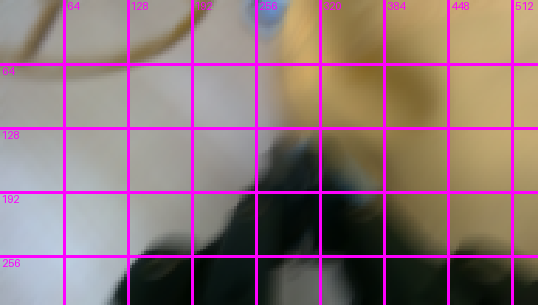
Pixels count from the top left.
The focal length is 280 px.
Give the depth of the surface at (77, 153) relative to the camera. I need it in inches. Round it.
5
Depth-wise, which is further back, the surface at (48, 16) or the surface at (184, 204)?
surface at (48, 16)
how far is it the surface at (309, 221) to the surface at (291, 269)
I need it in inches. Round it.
2
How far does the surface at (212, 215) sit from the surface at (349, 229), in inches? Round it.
3
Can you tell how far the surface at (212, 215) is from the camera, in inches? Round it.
5
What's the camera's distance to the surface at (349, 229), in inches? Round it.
3
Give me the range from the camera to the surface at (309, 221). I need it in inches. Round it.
3
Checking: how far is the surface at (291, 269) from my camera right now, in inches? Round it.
5
